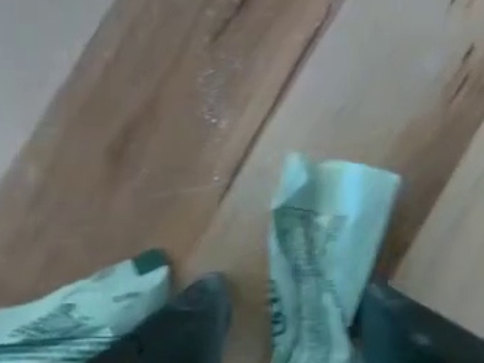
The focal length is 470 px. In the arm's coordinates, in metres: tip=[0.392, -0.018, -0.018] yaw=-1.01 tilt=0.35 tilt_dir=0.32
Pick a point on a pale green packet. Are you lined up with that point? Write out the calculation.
Pale green packet: at (333, 198)
Where the gripper would land: (295, 303)
Error right in the picture: about 0.003 m
Error up in the picture: about 0.024 m
Picture right, in the arm's axes = (cos(yaw), sin(yaw)) = (cos(-1.01), sin(-1.01)) = (0.532, -0.847)
Picture up, in the arm's axes = (-sin(yaw), cos(yaw)) = (0.847, 0.532)
Move = error right * picture right + error up * picture up = 0.003 * (0.532, -0.847) + 0.024 * (0.847, 0.532) = (0.022, 0.010) m
Goal = tip + move = (0.392, -0.018) + (0.022, 0.010) = (0.414, -0.008) m
Length of the move = sqrt(0.022^2 + 0.010^2) = 0.024 m
Lined up (within 0.02 m)? 0.024 >= 0.02, so no
